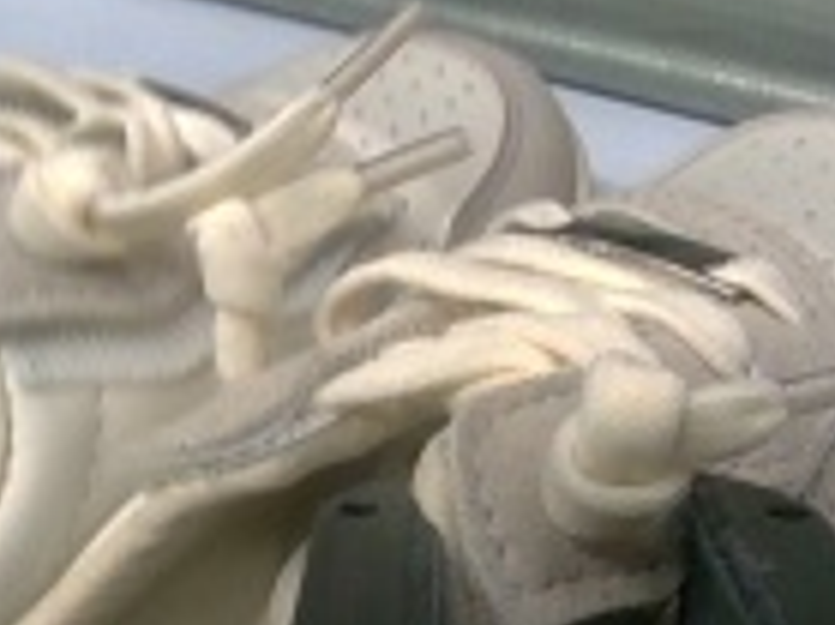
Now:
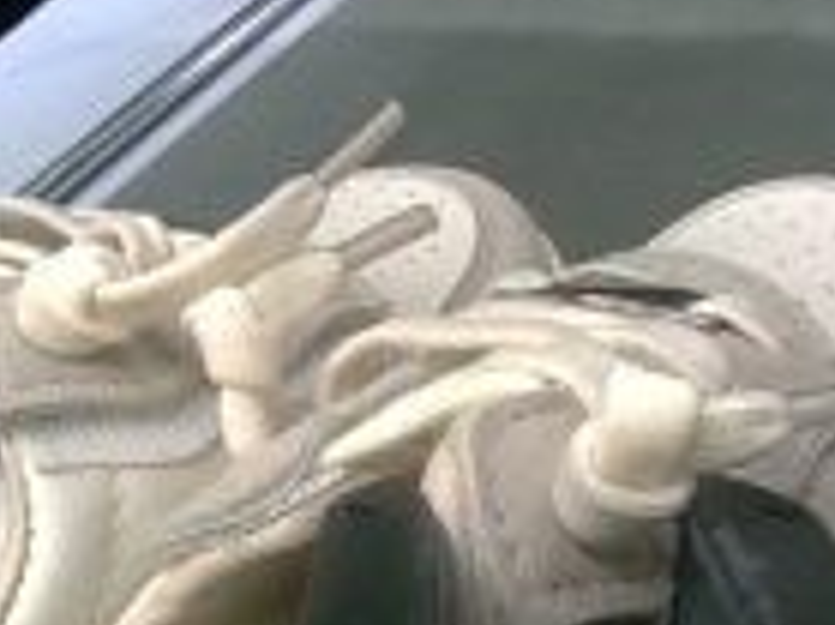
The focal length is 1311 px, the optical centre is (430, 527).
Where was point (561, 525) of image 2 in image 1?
moved
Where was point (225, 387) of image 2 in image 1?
moved
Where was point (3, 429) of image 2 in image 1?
moved
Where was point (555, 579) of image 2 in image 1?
moved
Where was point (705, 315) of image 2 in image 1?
moved
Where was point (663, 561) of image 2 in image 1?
moved
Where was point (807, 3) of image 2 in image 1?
out of view
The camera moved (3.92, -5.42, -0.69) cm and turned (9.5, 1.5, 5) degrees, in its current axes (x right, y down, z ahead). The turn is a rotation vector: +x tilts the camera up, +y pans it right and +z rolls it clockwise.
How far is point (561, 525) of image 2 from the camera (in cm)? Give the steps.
Match in image 1: it moved, so can't triangulate
Depth by eye ≈ 9.6 cm
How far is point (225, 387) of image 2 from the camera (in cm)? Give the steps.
Match in image 1: it moved, so can't triangulate
Depth by eye ≈ 12.4 cm
